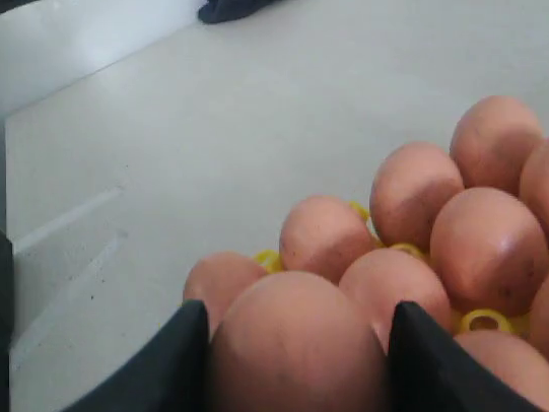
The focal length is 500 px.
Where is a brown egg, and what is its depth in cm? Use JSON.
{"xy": [298, 385], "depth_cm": 9.5}
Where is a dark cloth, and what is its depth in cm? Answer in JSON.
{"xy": [232, 1], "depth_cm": 75.3}
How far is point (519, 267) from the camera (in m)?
0.168
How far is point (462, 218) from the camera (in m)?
0.174
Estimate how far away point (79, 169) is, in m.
0.510
